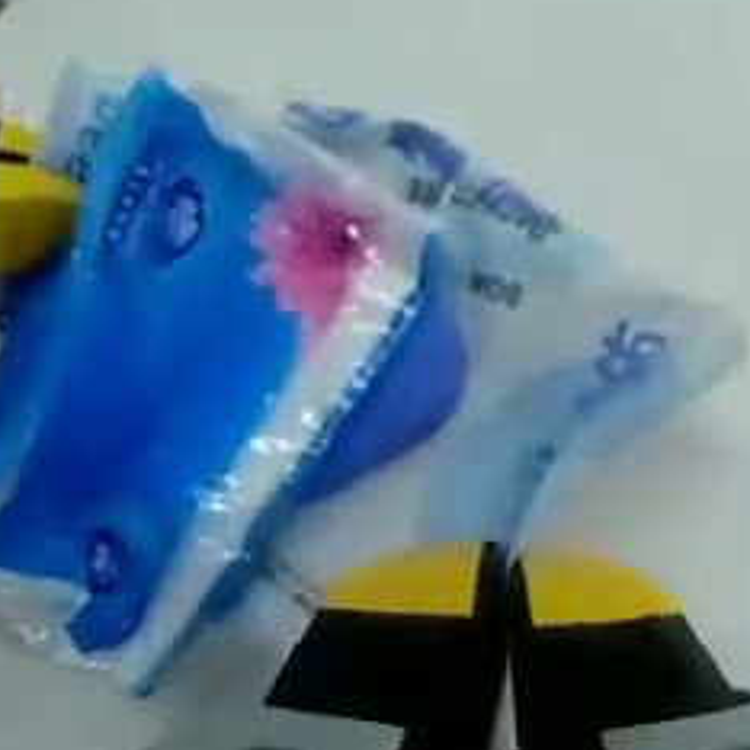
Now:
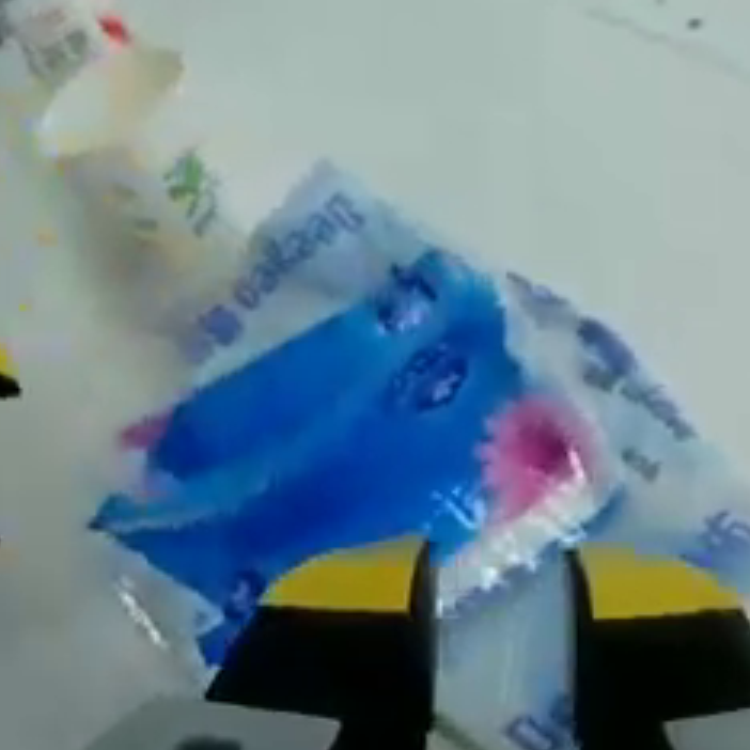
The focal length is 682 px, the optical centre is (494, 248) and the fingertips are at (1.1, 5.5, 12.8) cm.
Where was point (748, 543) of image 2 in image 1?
[659, 358]
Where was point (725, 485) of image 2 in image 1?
[615, 286]
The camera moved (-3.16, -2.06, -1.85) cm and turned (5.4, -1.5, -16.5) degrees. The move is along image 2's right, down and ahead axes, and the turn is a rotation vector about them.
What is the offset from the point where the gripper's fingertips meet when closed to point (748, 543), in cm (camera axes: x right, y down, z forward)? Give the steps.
In image 1: (659, 358)
Lens distortion: too large to triangulate
Depth by eye ≈ 17.0 cm
Right of the camera ≈ 7.2 cm
Down from the camera ≈ 8.3 cm
From the fingertips = (right, down, depth) - fingertips = (7.2, 8.3, 17.0) - (1.1, 5.5, 12.8) = (6.1, 2.8, 4.2) cm
Between the fingers? no
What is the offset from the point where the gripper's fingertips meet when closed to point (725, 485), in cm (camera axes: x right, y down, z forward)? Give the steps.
In image 1: (615, 286)
Lens distortion: too large to triangulate
Depth by eye ≈ 19.0 cm
Right of the camera ≈ 7.1 cm
Down from the camera ≈ 7.2 cm
From the fingertips = (right, down, depth) - fingertips = (7.1, 7.2, 19.0) - (1.1, 5.5, 12.8) = (6.0, 1.7, 6.2) cm
Between the fingers? no
